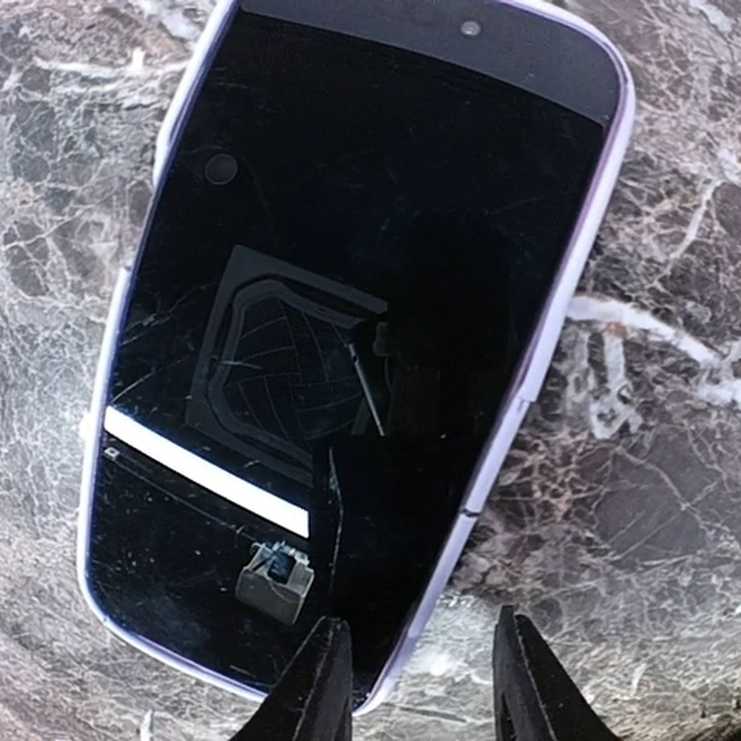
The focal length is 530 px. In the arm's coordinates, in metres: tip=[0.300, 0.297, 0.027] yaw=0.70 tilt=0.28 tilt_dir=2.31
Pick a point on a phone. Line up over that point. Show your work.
Phone: pixel (386, 173)
Spot straight below the gripper: (424, 634)
Gap right in the image ≈ -0.006 m
Gap up in the image ≈ 0.085 m
Image right, in the arm's axes = (cos(yaw), sin(yaw)) = (cos(0.70), sin(0.70)) = (0.765, 0.644)
Image up, in the arm's axes = (-sin(yaw), cos(yaw)) = (-0.644, 0.765)
Move = gap right · image right + gap up · image up = -0.006 · (0.765, 0.644) + 0.085 · (-0.644, 0.765) = (-0.059, 0.061) m
Goal = tip + move = (0.300, 0.297) + (-0.059, 0.061) = (0.241, 0.358) m
Distance to move = √((-0.059)² + 0.061²) = 0.085 m
Lined up to begin with (within 0.02 m)? 0.085 ≥ 0.02, so no
